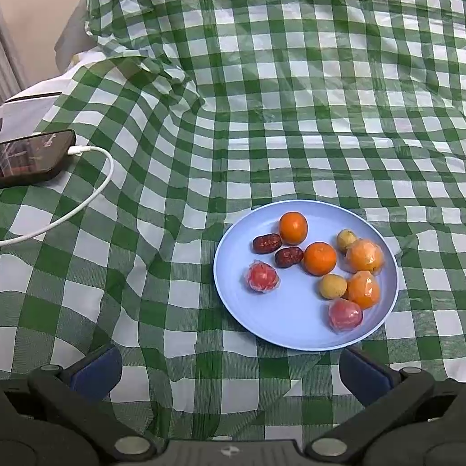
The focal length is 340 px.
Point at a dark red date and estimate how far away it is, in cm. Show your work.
Pixel: (291, 255)
Endpoints: (275, 260), (303, 253)
Size in the image = sqrt((303 - 275)**2 + (260 - 253)**2) = 29 px
Actual size ~ 3.2 cm
Depth = focal length * actual size / size in the image = 340 * 3.2 / 29 = 37.5 cm
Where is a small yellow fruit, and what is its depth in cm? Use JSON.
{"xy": [333, 286], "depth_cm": 32.7}
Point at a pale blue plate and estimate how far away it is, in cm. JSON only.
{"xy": [288, 316], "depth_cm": 32.9}
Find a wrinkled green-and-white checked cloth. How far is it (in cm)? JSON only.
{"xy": [434, 103], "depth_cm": 50.0}
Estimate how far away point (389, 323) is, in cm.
31.6
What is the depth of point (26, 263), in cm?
22.1
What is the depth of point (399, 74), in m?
0.503
